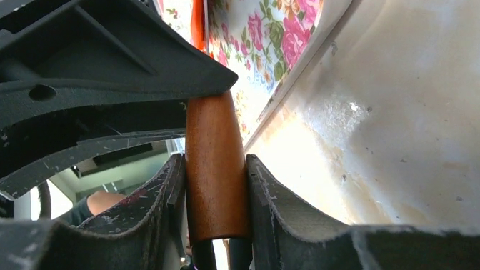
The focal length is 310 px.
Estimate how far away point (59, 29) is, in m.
0.137
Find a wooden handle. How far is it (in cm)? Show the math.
Pixel: (216, 169)
Edge pixels: (186, 170), (245, 166)
Span in pixels = √((245 - 186)² + (170 - 166)²) = 59 px
Real span ≈ 2.3 cm
Distance from the camera = focal length × real span / span in pixels = 310 × 2.3 / 59 = 12.1 cm
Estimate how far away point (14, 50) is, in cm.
12.6
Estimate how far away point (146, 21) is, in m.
0.151
